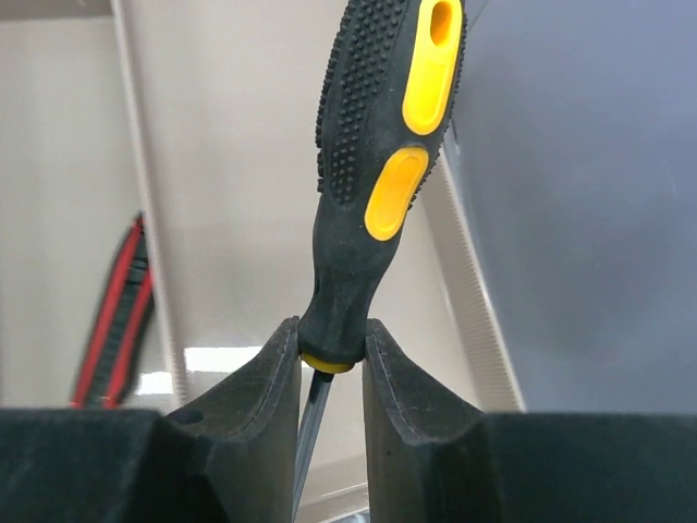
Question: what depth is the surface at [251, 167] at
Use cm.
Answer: 28.7 centimeters

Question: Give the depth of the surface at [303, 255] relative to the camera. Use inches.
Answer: 11.0 inches

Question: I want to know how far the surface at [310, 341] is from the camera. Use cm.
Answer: 12.5 centimeters

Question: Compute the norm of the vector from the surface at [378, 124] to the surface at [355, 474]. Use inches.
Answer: 8.0 inches

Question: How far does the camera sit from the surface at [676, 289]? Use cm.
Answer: 32.0 centimeters

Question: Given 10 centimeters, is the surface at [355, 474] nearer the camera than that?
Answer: No

